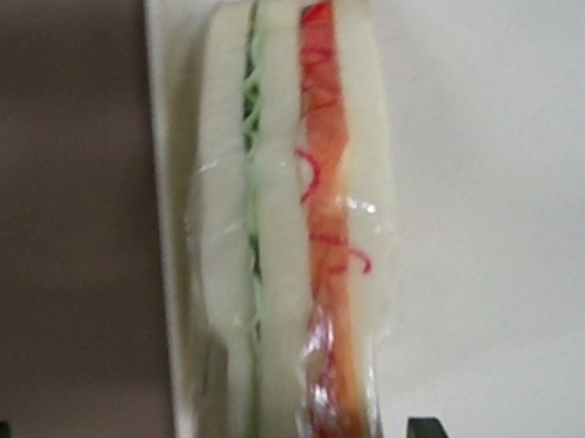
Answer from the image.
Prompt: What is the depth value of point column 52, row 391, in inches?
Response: 10.0 inches

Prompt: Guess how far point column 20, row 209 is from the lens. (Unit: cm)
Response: 22.8 centimetres

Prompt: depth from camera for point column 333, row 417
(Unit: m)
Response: 0.148 metres

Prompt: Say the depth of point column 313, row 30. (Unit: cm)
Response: 17.9 centimetres

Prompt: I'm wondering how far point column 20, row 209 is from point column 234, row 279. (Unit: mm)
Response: 107 millimetres

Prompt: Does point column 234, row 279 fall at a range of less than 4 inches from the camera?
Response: no

